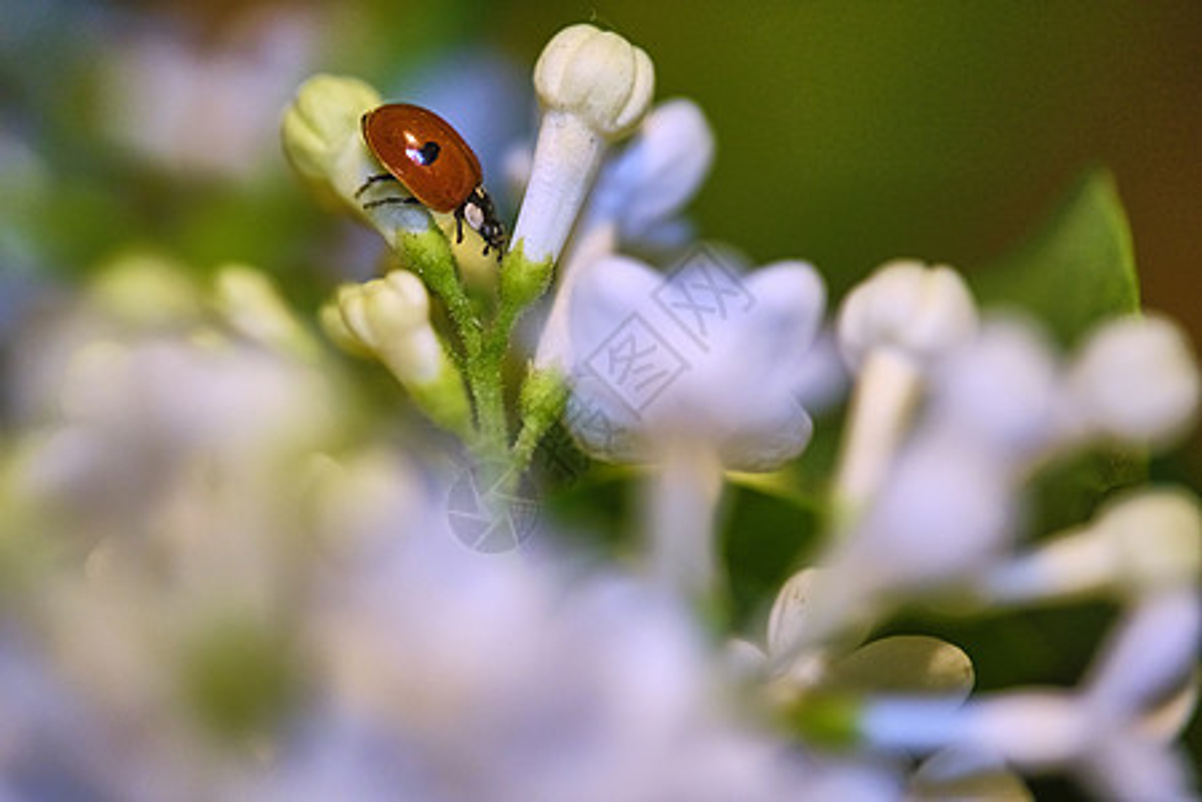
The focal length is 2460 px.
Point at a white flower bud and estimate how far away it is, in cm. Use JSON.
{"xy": [893, 362], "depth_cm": 8.3}
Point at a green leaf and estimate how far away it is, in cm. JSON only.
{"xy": [1067, 308], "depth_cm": 10.5}
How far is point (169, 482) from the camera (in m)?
0.072
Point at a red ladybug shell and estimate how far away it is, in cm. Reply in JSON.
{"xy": [423, 153], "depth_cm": 9.2}
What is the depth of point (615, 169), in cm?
9.6
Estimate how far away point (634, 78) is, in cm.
9.0
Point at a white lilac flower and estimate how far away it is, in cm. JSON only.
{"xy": [687, 383], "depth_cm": 7.4}
